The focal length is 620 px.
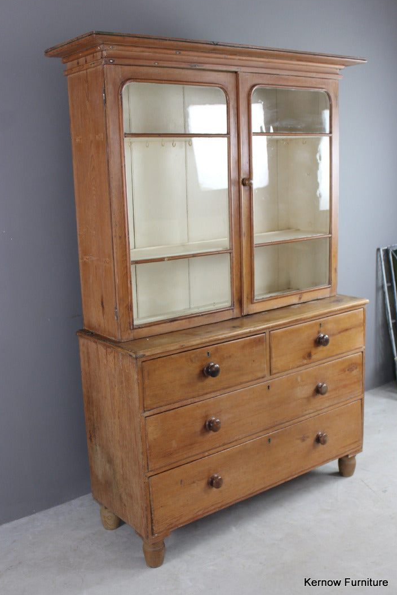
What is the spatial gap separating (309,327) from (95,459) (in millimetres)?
993

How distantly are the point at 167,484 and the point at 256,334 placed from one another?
24.8 inches

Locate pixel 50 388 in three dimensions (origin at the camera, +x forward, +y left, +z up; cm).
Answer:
(253, 60, -37)

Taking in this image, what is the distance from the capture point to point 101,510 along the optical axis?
2445 millimetres

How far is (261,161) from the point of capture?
2.49 m

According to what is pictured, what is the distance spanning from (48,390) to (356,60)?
184cm

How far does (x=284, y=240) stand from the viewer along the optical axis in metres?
2.55

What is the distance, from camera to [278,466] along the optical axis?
2.48 metres

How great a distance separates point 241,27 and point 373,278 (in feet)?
5.41

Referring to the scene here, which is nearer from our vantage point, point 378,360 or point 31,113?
point 31,113

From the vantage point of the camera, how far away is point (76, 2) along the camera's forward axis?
7.77 ft

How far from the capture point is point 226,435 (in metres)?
2.30

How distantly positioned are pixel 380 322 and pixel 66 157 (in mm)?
2244

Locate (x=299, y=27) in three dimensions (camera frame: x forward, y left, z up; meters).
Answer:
(3.10, -0.50, 1.35)

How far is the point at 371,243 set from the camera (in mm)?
3669

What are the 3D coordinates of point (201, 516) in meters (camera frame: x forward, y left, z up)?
(2.27, -0.01, -0.80)

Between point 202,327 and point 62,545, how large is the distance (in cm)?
98

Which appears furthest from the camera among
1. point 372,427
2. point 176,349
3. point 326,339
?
point 372,427

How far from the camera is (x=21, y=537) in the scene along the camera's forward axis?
239 cm

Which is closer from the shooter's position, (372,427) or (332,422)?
(332,422)

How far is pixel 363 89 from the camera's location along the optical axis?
344 cm

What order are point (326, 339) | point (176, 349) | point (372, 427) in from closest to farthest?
point (176, 349) → point (326, 339) → point (372, 427)

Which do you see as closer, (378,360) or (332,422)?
(332,422)
